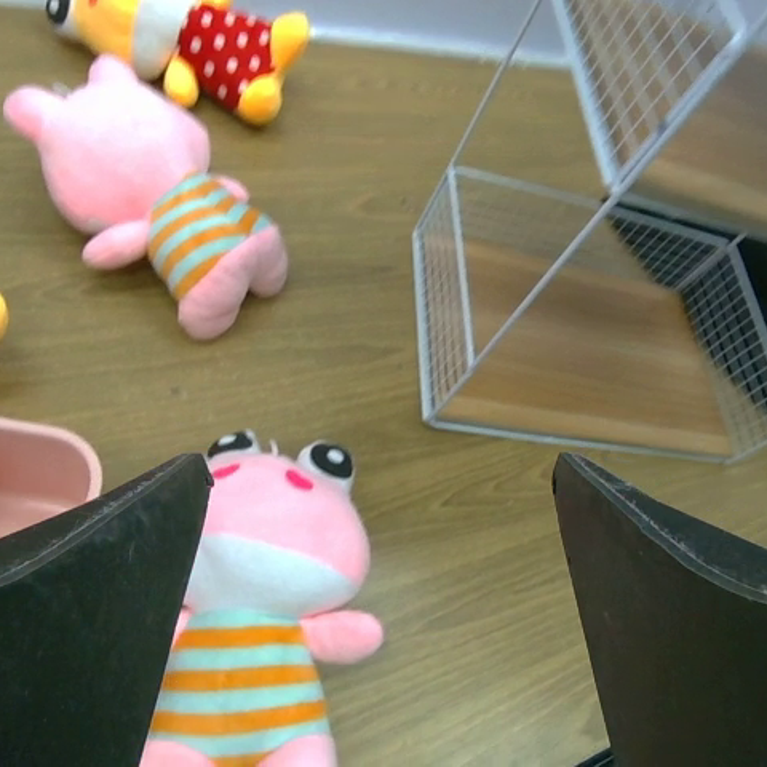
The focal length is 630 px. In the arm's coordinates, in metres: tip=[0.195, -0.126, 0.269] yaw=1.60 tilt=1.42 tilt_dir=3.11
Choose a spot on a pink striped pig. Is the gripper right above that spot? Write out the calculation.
Pink striped pig: pixel (264, 623)
Spot straight below the gripper: (261, 619)
Offset right in the image: about 0.002 m
Offset up in the image: about -0.002 m
Image right, in the arm's axes = (cos(yaw), sin(yaw)) = (cos(1.60), sin(1.60)) = (-0.029, 1.000)
Image up, in the arm's axes = (-sin(yaw), cos(yaw)) = (-1.000, -0.029)
Move = offset right * image right + offset up * image up = 0.002 * (-0.029, 1.000) + (-0.002) * (-1.000, -0.029) = (0.002, 0.002) m
New position = tip + move = (0.195, -0.126) + (0.002, 0.002) = (0.197, -0.124) m
Length of the move = sqrt(0.002^2 + 0.002^2) = 0.003 m
Lined up (within 0.02 m)? 0.003 < 0.02, so yes
